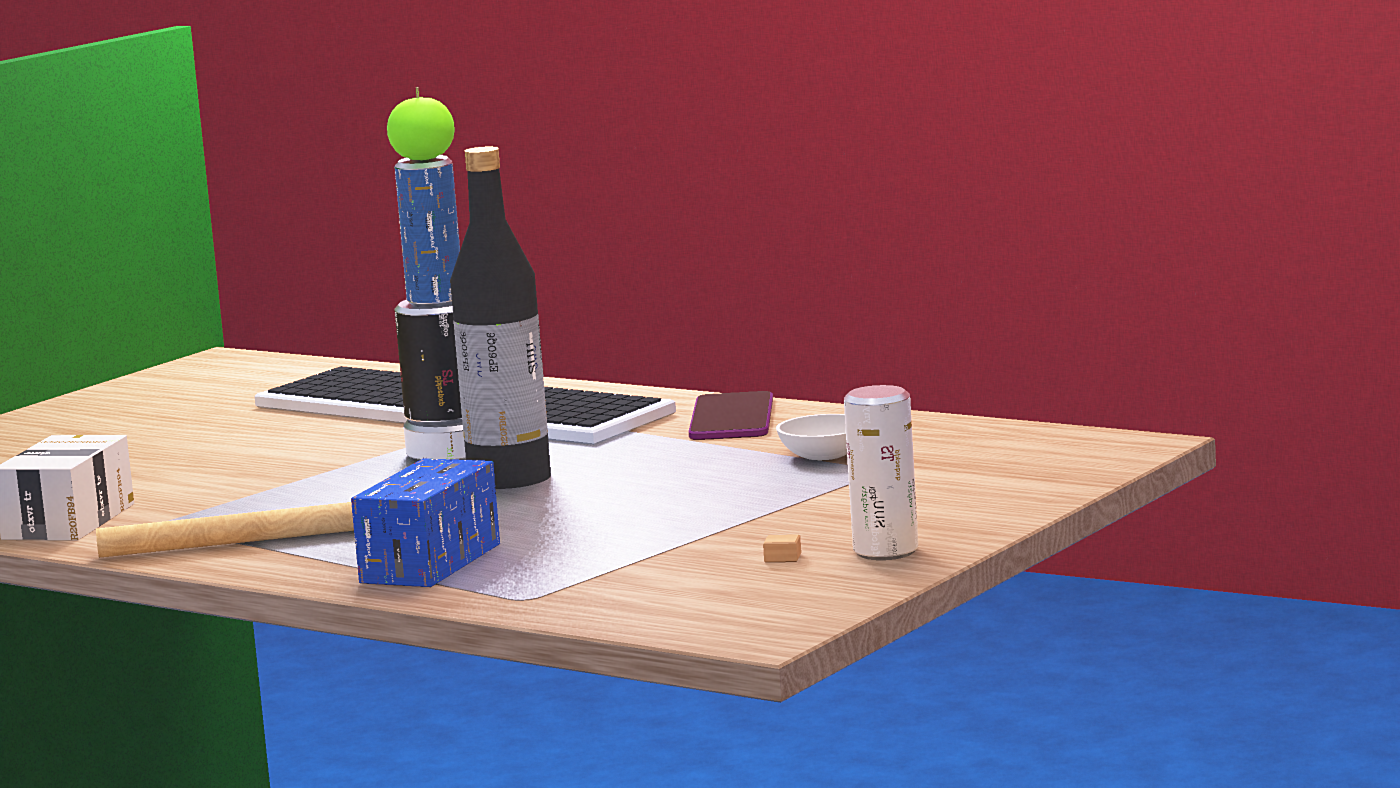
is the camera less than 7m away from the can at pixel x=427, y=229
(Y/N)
Y
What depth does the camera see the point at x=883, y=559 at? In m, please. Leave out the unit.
2.67
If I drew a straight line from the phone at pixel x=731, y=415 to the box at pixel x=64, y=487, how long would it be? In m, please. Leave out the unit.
0.64
